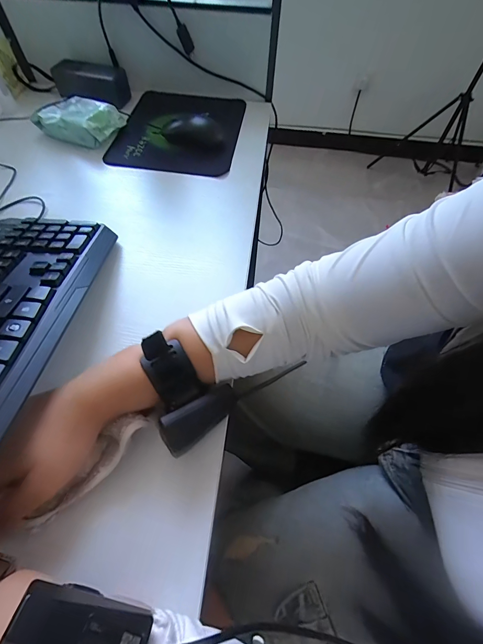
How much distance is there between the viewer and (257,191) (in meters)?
0.543

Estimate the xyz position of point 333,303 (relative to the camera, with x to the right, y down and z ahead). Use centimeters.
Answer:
(7.5, -1.5, 25.3)

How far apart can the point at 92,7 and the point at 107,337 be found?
54.0 centimetres

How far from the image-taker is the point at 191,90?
24.47 inches

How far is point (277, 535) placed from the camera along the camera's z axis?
41.0 centimetres

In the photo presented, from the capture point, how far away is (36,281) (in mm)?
307

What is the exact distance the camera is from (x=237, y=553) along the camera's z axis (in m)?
0.410

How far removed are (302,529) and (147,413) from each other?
282 mm

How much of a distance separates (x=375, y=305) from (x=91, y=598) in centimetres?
25.5

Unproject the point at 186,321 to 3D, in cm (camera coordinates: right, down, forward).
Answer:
(-4.9, -0.1, 27.5)

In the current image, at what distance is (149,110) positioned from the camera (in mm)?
593

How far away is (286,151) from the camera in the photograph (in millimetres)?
2123

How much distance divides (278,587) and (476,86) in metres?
2.118

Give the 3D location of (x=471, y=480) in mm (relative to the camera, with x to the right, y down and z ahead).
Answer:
(158, 109, 212)

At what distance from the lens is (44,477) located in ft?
0.750

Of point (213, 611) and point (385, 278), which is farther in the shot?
point (213, 611)

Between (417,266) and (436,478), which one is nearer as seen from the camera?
(417,266)

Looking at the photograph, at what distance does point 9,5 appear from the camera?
0.527 meters

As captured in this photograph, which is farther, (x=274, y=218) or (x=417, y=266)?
(x=274, y=218)

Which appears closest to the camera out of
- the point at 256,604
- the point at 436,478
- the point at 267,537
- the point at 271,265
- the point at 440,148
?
the point at 436,478

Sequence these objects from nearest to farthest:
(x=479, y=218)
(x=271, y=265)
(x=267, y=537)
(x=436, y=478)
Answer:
(x=479, y=218) < (x=436, y=478) < (x=267, y=537) < (x=271, y=265)

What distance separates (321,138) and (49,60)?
1.804m

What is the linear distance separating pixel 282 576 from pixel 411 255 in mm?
398
